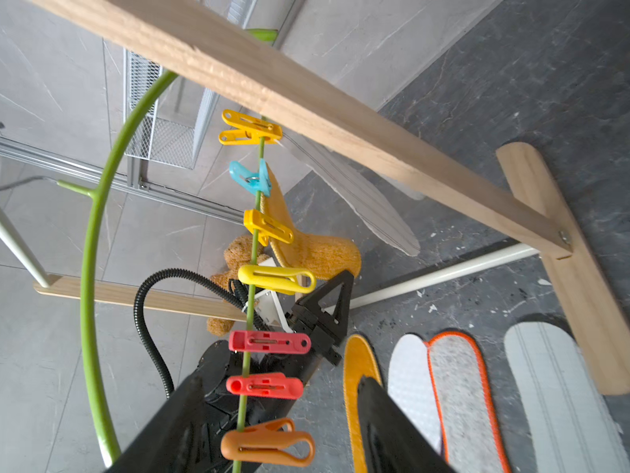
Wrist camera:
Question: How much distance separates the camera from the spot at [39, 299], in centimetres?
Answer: The depth is 57.7 centimetres.

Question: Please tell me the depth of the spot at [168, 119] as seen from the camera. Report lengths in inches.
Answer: Approximately 21.4 inches.

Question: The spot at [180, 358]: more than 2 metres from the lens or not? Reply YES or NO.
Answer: NO

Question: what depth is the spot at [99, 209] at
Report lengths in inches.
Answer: Roughly 6.5 inches from the viewpoint.

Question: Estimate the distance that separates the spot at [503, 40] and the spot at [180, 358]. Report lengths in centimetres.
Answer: Best guess: 91.4 centimetres.

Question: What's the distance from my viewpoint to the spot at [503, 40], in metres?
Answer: Around 0.362 metres.

